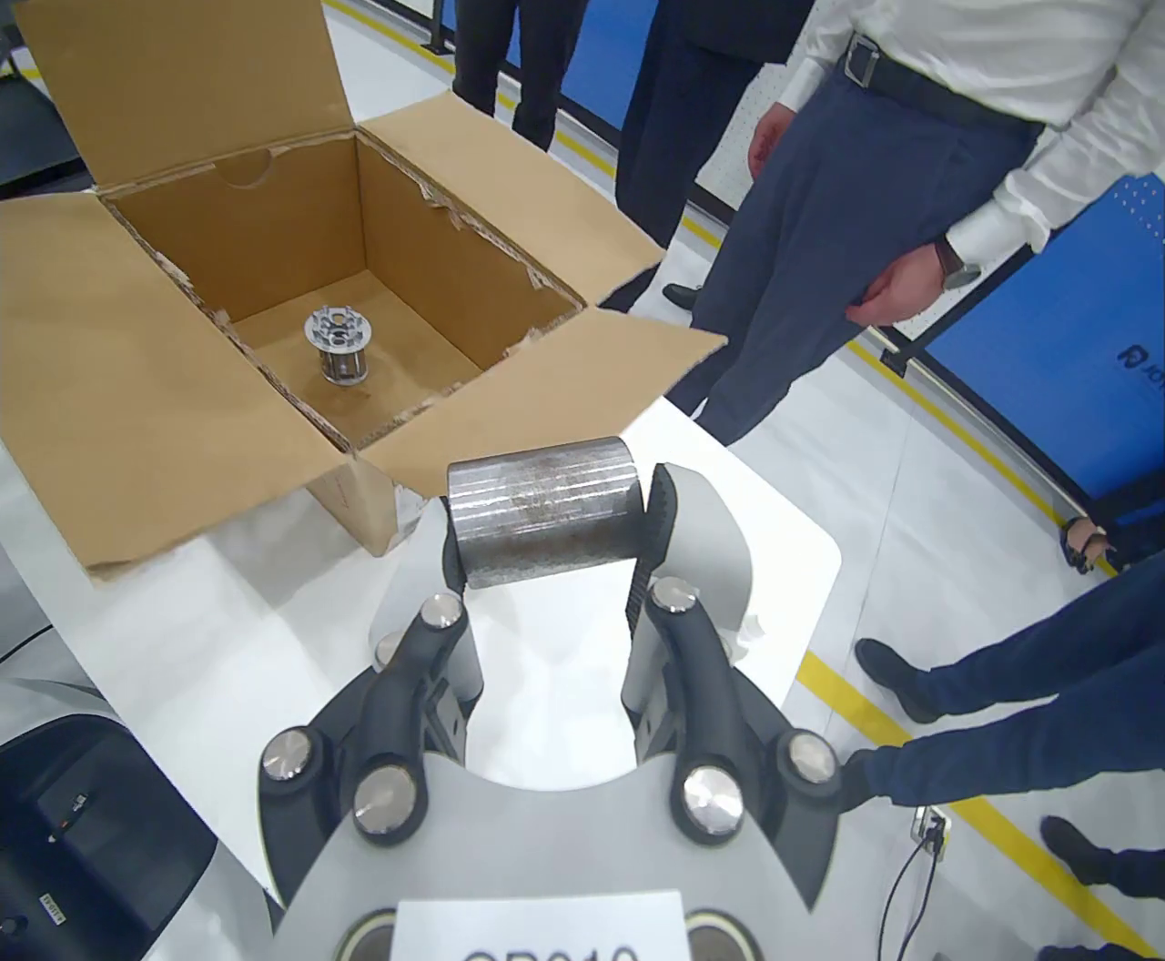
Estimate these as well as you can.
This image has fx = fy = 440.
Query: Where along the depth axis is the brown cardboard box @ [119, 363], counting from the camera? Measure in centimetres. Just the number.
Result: 20.7
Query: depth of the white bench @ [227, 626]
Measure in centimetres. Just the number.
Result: 32.0
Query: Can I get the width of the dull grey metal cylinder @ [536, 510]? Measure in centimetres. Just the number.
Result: 3.4
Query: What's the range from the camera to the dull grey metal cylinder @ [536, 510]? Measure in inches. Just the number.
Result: 4.5
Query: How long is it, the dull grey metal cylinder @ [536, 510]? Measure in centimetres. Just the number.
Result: 5.0
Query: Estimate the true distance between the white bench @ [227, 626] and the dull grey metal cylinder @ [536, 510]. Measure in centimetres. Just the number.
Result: 34.1
